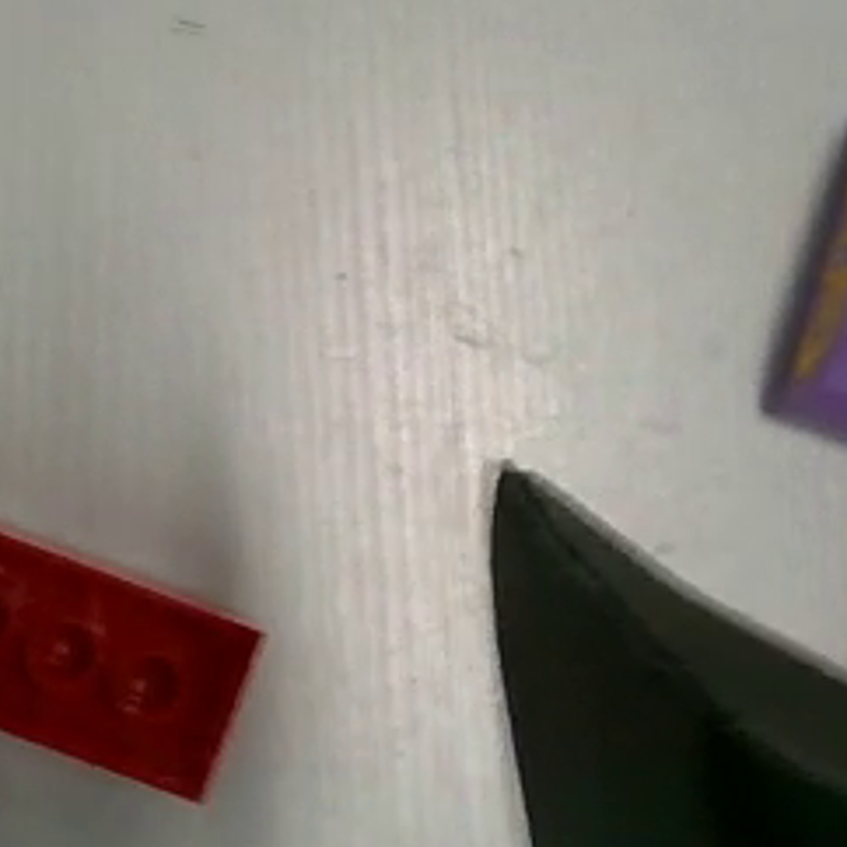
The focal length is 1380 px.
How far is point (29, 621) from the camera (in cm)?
24.0
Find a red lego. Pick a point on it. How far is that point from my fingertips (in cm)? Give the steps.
Where the fingertips would meet: at (205, 502), depth ≈ 14.9 cm
Red lego: at (78, 659), depth ≈ 24.0 cm
Ahead = object depth - fingertip depth = 24.0 - 14.9 = 9.1 cm
Right of the fingertips ≈ -2.6 cm
Down from the fingertips ≈ 3.8 cm
Straight-line distance = sqrt(ahead^2 + right^2 + down^2) = sqrt(9.1^2 + (-2.6)^2 + 3.8^2) = 10.2 cm
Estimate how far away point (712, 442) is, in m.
0.269
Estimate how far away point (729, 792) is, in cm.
7.4
